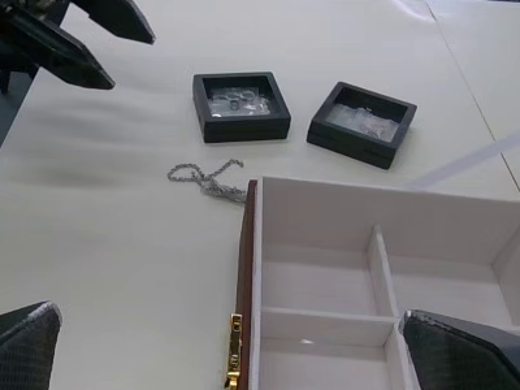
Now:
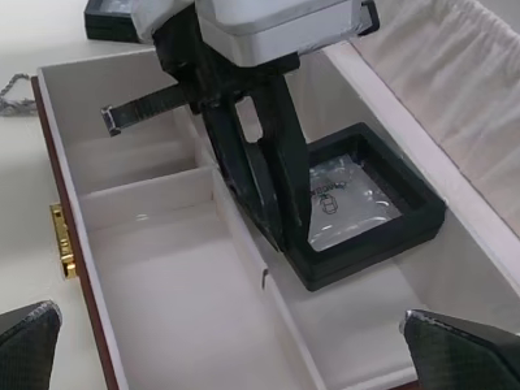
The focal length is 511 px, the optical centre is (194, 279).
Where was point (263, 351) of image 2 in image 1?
out of view
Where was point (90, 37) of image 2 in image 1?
[309, 140]
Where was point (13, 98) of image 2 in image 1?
[224, 182]
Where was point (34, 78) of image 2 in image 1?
[253, 181]
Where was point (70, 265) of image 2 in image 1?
[233, 381]
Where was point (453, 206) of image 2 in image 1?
out of view
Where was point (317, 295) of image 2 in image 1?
out of view
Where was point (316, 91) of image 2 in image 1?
out of view
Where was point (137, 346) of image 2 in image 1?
out of view
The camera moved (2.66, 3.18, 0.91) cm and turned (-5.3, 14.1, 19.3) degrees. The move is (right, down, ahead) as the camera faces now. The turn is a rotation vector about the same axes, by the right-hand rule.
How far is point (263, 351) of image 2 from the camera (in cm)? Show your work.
Match in image 1: out of view, so can't triangulate
Depth ≈ 24.1 cm
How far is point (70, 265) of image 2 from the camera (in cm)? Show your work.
Match in image 1: (233, 381)
Lens distortion: small
Corrected for the turn = (233, 381) rotated by (5.3, -14.1, -19.3) degrees = (133, 336)
Disparity in y = 336 - 265 = 71 px
Pixels from centre = 336 - 279 = 57 px
Depth = (focal length × move down - pixels from centre × move ahead) / disparity = (511 × 3.18 - 57 × 0.91) / 71 = (1624.98 - 51.87) / 71 = 1573.11 / 71 = 22.2 cm
